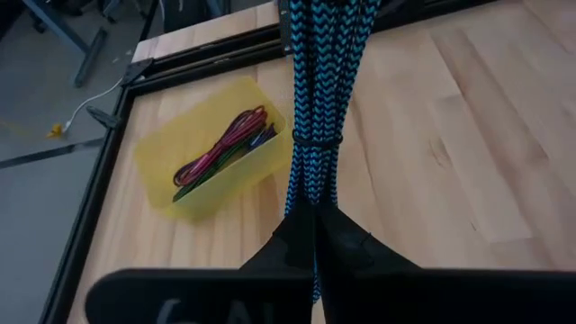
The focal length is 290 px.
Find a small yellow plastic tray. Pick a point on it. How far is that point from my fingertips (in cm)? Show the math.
Where the fingertips would meet: at (316, 215), depth ≈ 11.0 cm
Small yellow plastic tray: at (184, 139), depth ≈ 43.7 cm
Ahead = object depth - fingertip depth = 43.7 - 11.0 = 32.7 cm
Right of the fingertips ≈ -16.8 cm
Down from the fingertips ≈ -5.8 cm
Total distance = sqrt(ahead^2 + right^2 + down^2) = sqrt(32.7^2 + (-16.8)^2 + (-5.8)^2) = 37.2 cm
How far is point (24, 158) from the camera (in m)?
1.947
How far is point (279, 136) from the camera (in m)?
0.349
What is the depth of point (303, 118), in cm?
8.9
